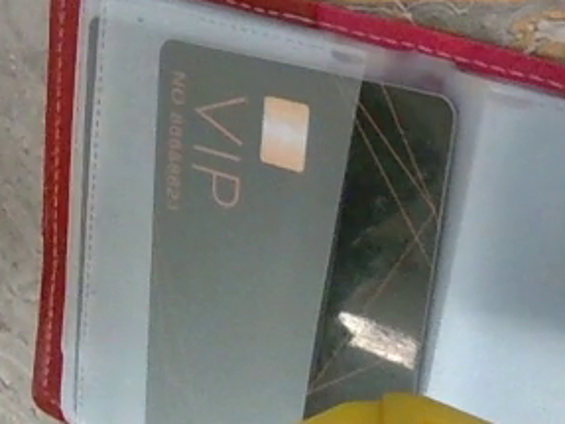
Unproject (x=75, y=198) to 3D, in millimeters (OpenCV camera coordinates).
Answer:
(-43, -3, 170)

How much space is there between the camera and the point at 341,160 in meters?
0.128

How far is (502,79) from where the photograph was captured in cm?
10.9

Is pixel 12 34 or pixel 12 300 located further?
pixel 12 300

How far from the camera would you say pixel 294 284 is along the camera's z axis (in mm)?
141

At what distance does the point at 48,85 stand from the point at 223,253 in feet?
0.179

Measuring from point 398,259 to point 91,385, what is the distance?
0.089 meters

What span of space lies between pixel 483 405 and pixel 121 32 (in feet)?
0.312

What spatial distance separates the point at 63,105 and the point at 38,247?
3.7 centimetres

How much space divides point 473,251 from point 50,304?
4.19 inches

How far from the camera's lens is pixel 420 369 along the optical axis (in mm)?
130

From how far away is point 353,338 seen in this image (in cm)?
13.6

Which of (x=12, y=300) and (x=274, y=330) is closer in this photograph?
(x=274, y=330)

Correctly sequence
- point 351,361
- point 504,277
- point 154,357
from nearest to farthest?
point 504,277 → point 351,361 → point 154,357

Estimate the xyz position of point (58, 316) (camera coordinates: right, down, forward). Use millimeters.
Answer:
(-50, 23, 184)

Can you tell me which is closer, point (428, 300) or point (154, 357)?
point (428, 300)

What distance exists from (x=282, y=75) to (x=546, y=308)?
0.188 feet

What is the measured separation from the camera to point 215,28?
137mm

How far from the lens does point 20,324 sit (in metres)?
0.196

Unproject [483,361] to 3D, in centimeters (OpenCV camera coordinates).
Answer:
(3.2, 2.4, 12.3)

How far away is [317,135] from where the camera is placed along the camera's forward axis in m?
0.129

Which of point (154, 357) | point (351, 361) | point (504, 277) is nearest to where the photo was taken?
point (504, 277)

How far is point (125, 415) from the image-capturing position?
0.585 ft
